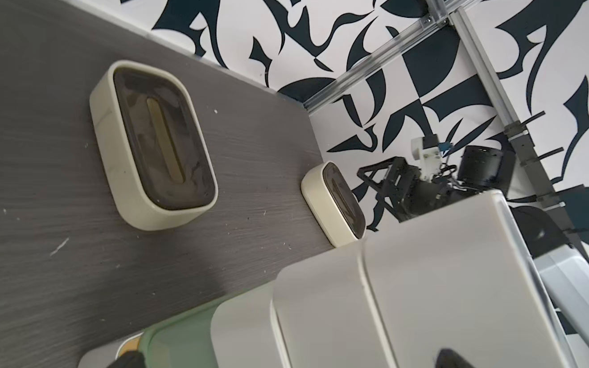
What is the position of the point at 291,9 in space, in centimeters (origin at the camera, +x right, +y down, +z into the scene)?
(-0.8, -33.9, 64.1)

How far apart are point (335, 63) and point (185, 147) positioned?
601 mm

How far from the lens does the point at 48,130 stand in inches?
13.37

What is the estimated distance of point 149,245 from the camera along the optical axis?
383 millimetres

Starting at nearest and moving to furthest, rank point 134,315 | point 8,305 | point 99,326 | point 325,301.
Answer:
point 325,301 → point 8,305 → point 99,326 → point 134,315

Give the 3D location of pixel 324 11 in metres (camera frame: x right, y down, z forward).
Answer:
(0.064, -0.353, 0.682)

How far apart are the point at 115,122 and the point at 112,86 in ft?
0.135

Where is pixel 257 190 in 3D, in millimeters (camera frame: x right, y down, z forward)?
(-76, 14, 609)

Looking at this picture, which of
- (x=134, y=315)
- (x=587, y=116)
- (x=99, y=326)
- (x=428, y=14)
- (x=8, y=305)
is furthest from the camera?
(x=428, y=14)

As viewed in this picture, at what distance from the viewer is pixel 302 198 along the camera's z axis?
73.0 centimetres

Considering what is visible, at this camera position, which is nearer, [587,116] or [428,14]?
[587,116]

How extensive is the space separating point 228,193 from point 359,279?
0.426 meters

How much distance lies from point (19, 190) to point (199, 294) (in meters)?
0.235

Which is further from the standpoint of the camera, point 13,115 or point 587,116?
point 587,116

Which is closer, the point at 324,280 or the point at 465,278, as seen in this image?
the point at 465,278

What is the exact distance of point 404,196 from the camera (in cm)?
50.0

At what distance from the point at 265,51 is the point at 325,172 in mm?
307

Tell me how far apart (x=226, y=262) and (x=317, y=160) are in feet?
1.598

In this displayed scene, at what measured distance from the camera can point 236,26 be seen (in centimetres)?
62.9

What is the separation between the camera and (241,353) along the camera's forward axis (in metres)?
0.178

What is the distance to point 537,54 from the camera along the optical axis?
0.707 m

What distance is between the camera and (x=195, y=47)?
2.095 feet

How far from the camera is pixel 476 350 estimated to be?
0.117 metres
